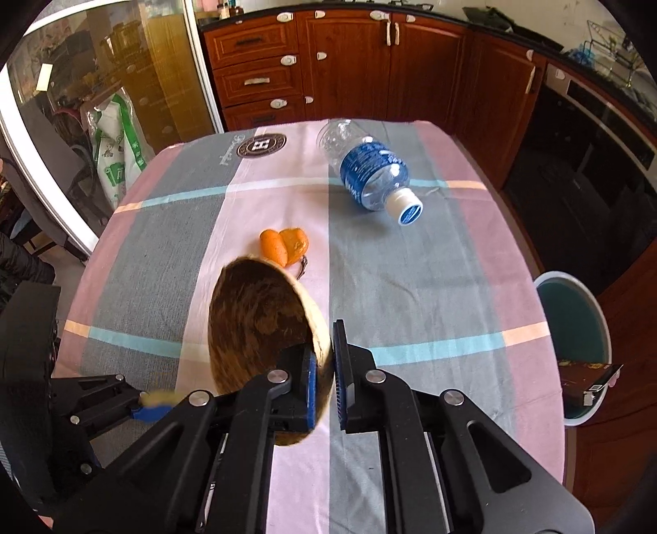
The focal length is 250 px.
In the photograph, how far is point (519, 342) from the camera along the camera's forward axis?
6.79 inches

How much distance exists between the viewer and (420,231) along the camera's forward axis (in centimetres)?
24.8

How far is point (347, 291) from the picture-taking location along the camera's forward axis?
215 mm

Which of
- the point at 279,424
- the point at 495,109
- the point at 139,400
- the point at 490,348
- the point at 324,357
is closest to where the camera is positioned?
the point at 279,424

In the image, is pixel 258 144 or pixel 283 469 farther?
pixel 258 144

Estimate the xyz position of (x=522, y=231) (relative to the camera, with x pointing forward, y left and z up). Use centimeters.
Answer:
(74.4, -75.0, 12.9)

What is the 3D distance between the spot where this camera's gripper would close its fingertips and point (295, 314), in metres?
0.023

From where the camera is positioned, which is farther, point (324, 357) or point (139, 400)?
point (139, 400)

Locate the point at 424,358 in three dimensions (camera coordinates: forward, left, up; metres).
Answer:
(0.178, -0.078, -0.073)

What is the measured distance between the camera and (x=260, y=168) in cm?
32.6

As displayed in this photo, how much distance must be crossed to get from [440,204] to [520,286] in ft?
0.433

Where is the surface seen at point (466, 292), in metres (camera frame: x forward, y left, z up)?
(0.206, -0.130, -0.026)

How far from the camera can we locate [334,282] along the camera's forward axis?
0.220m

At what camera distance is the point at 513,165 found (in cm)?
73.2

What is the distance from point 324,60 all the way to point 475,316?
1.158 meters

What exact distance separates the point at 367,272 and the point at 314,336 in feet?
0.452

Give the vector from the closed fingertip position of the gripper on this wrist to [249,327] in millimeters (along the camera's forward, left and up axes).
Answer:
(24, 50, -3)

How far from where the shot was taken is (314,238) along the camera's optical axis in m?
0.248

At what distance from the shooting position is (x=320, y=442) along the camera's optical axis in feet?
0.482

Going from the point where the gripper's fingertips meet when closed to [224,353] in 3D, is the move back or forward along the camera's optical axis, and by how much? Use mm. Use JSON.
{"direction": "forward", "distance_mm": 21}

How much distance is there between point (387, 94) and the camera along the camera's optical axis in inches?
38.91

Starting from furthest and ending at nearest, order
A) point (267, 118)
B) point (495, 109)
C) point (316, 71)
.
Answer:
point (267, 118) > point (316, 71) > point (495, 109)

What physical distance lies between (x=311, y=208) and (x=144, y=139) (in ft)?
2.845

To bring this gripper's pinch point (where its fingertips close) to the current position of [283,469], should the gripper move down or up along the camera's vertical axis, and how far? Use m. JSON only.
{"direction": "down", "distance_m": 0.109}

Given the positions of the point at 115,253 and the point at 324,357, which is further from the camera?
the point at 115,253

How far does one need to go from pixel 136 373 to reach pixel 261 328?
15.4cm

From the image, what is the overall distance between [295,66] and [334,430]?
1.236 meters
